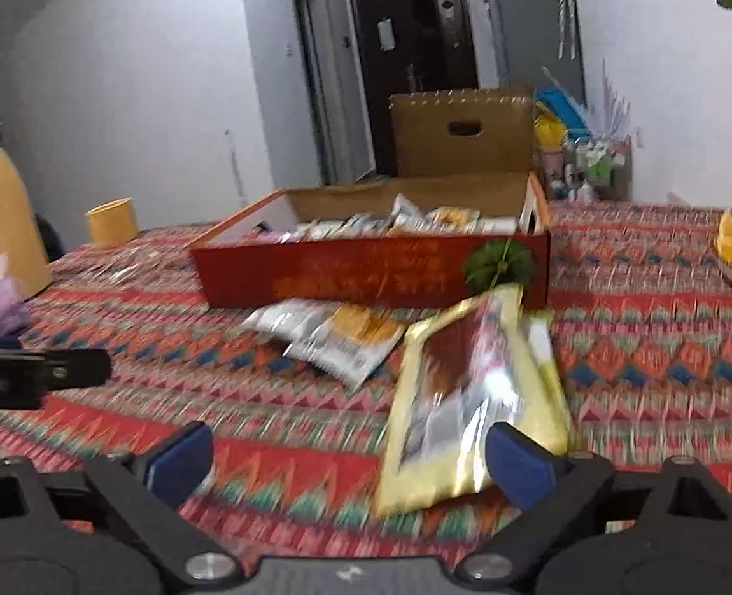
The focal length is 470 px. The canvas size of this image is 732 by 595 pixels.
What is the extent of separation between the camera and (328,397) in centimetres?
30.8

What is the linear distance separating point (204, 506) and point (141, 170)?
11.379 feet

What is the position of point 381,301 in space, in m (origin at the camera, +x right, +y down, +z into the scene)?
(0.013, 0.004, 0.407)

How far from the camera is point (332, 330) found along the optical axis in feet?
1.139

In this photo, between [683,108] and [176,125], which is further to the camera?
[176,125]

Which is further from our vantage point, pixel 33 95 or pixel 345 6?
pixel 345 6

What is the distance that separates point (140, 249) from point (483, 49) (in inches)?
174.81

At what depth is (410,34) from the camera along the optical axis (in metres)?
4.097

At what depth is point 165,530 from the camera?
0.199 ft

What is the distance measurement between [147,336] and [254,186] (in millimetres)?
2723

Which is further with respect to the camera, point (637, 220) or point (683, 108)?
point (683, 108)

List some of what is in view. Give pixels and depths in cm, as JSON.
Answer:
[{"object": "yellow cup", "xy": [112, 221], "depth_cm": 80.8}, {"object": "red cardboard box", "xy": [368, 271], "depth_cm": 39.6}, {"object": "yellow foil bag", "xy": [470, 403], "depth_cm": 22.9}]

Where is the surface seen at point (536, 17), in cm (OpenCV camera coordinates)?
(109.0, -179.0, 249.5)

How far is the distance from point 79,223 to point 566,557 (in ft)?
14.143

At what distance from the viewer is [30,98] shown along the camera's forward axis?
3100mm

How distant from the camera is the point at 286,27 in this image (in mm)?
3081

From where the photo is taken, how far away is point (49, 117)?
314.0cm

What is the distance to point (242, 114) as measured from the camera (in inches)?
109.87
